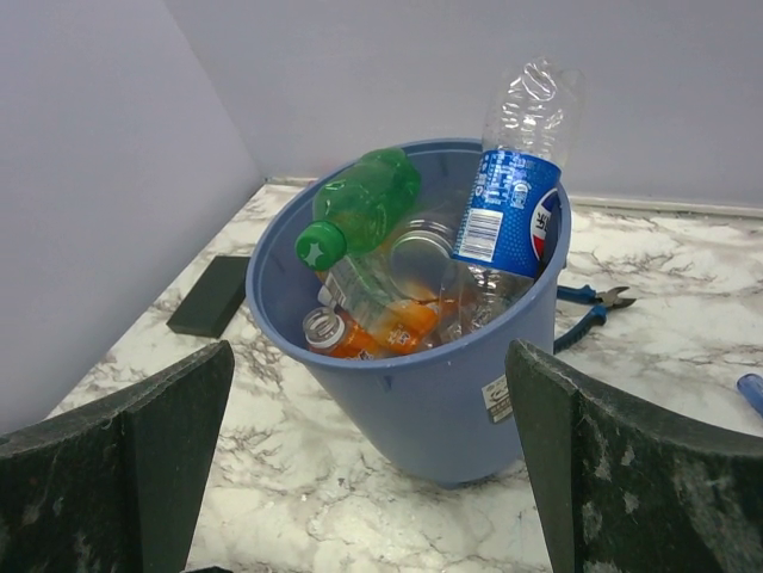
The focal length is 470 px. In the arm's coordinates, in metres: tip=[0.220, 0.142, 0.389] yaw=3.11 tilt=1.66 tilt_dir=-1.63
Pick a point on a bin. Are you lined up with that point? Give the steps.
Bin: at (430, 408)
Spot straight below the gripper: below the image
Gap right in the image ≈ -0.009 m
Gap up in the image ≈ 0.080 m
Image right, in the arm's axes = (cos(yaw), sin(yaw)) = (cos(3.11), sin(3.11)) = (-1.000, 0.032)
Image up, in the arm's axes = (-sin(yaw), cos(yaw)) = (-0.032, -1.000)
Move = gap right · image right + gap up · image up = -0.009 · (-1.000, 0.032) + 0.080 · (-0.032, -1.000) = (0.006, -0.080) m
Goal = tip + move = (0.220, 0.142) + (0.006, -0.080) = (0.226, 0.062) m
Length of the move = √(0.006² + (-0.080)²) = 0.080 m
Lined up (within 0.02 m)? 0.080 ≥ 0.02, so no
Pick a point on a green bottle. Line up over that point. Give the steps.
Green bottle: at (364, 202)
Spot straight below the gripper: below the image
Gap right in the image ≈ -0.028 m
Gap up in the image ≈ 0.196 m
Image right, in the arm's axes = (cos(yaw), sin(yaw)) = (cos(3.11), sin(3.11)) = (-1.000, 0.032)
Image up, in the arm's axes = (-sin(yaw), cos(yaw)) = (-0.032, -1.000)
Move = gap right · image right + gap up · image up = -0.028 · (-1.000, 0.032) + 0.196 · (-0.032, -1.000) = (0.022, -0.197) m
Goal = tip + move = (0.220, 0.142) + (0.022, -0.197) = (0.242, -0.055) m
Length of the move = √(0.022² + (-0.197)²) = 0.198 m
Lined up to begin with (within 0.02 m)? 0.198 ≥ 0.02, so no
